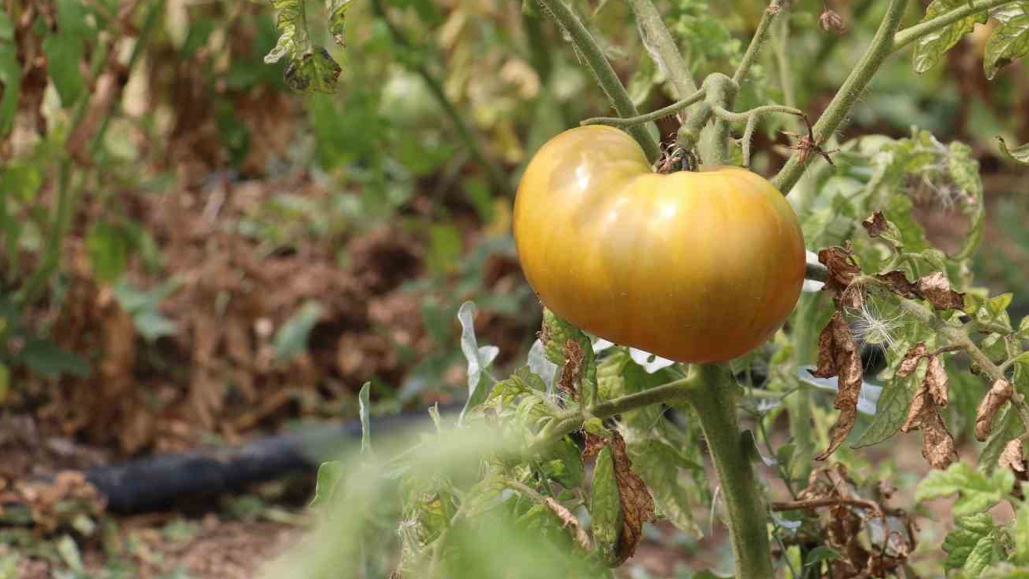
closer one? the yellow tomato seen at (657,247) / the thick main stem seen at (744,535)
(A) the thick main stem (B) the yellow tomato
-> (B)
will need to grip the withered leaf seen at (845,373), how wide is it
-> 0.013 metres
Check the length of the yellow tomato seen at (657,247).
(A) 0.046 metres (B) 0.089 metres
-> (B)
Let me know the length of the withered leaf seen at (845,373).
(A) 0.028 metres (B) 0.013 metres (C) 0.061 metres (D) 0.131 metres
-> (C)
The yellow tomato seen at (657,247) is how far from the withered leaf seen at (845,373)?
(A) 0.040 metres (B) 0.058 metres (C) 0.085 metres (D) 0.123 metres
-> (C)
